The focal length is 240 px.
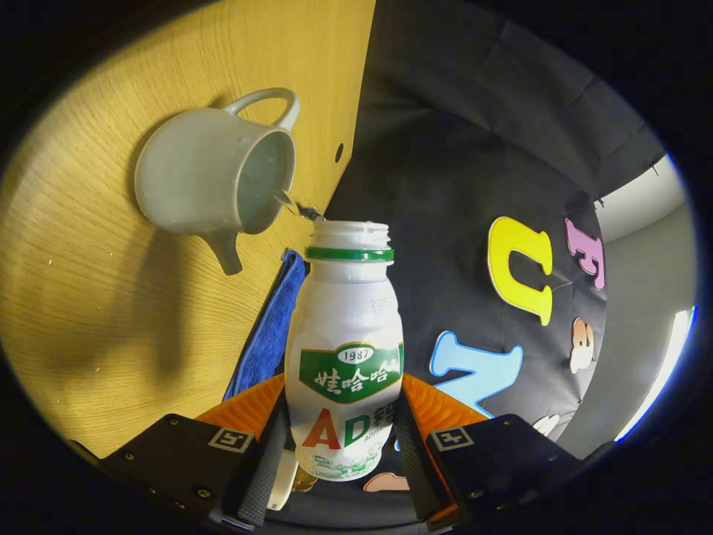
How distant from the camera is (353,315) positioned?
89 millimetres

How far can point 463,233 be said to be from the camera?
1.732 ft

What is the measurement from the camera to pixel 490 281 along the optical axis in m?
0.493

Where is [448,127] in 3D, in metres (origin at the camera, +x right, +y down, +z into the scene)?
(0.281, -0.471, 0.551)

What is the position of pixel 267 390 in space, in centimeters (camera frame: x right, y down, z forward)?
(-4.5, 7.3, 10.2)

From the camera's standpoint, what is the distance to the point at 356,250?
0.091 meters

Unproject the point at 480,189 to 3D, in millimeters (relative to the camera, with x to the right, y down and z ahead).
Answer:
(347, -245, 564)

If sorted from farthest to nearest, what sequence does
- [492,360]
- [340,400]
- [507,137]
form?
[507,137]
[492,360]
[340,400]

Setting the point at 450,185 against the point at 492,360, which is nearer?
the point at 492,360

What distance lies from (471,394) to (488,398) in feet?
0.196

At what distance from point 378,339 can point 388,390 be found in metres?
0.030

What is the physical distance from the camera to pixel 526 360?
1.465 ft

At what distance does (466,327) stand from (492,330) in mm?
73

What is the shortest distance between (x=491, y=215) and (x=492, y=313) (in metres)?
0.291

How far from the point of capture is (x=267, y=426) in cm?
7.1

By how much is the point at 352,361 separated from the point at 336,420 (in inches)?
1.37

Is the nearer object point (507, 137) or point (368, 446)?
point (368, 446)

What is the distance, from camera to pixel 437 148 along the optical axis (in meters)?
0.567

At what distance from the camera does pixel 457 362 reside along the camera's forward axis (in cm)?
43.8

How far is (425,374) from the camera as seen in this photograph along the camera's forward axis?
0.433 meters

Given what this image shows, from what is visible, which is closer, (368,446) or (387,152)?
(368,446)

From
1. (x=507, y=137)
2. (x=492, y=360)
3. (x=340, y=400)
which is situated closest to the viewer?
(x=340, y=400)

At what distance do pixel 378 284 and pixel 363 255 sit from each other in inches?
0.60
